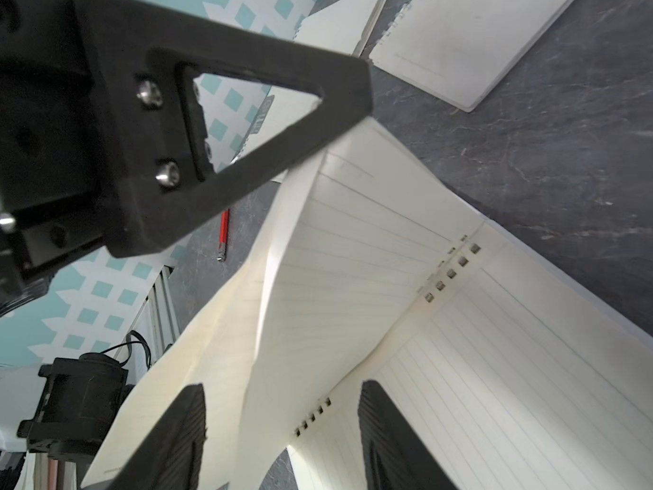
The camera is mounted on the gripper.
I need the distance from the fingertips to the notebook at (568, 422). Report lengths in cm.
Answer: about 14.1 centimeters
